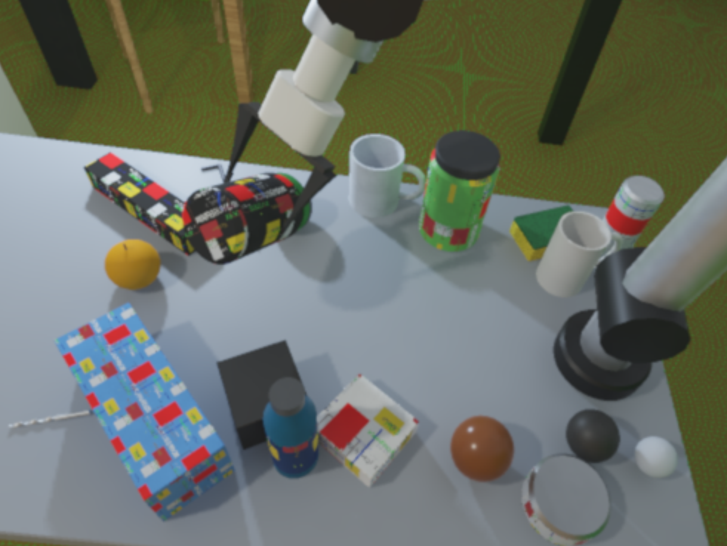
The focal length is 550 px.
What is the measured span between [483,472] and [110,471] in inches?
14.78

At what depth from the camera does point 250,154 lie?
1.981 m

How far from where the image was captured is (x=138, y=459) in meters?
0.517

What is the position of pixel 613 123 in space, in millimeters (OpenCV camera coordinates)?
(1041, -622, 2215)

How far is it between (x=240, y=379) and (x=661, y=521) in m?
0.466

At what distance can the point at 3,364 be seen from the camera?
64.8cm

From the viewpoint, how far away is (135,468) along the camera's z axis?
512mm

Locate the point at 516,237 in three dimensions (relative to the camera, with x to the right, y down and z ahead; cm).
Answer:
(22.3, -5.2, 79.0)

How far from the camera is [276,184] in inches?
22.88

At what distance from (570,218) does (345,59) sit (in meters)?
0.383

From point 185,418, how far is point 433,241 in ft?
1.294

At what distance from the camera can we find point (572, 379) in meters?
0.645

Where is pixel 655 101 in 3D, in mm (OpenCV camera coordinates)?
(1285, -757, 2332)

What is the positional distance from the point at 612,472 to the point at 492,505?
5.67 inches

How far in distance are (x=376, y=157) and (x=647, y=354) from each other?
17.88 inches

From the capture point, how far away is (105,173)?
784 mm

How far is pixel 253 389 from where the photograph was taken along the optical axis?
0.576 metres

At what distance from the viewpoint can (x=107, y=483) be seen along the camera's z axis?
0.574m
